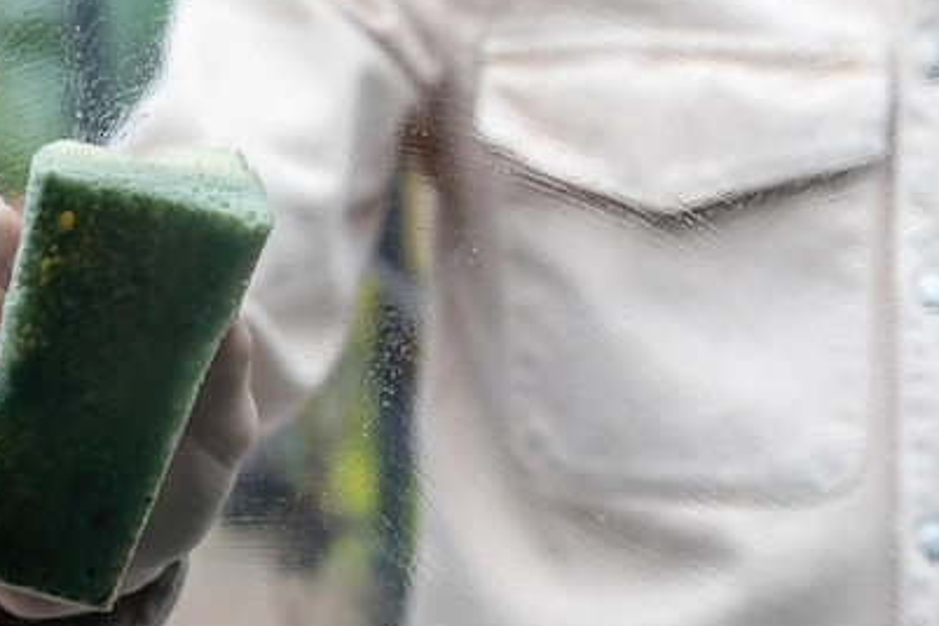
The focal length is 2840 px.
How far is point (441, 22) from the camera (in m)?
0.881
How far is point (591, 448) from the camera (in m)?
0.868
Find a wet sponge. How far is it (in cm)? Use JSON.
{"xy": [85, 371], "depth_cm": 72.5}
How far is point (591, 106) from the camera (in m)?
0.890
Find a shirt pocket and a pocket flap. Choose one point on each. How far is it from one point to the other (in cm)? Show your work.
Shirt pocket: pixel (687, 263), depth ≈ 88.6 cm
Pocket flap: pixel (682, 120), depth ≈ 90.0 cm
Difference across the image ≈ 4.6 cm
Depth difference = 90.0 - 88.6 = 1.4 cm
Total distance = √(difference across the image² + depth difference²) = √(4.6² + 1.4²) = 4.8 cm
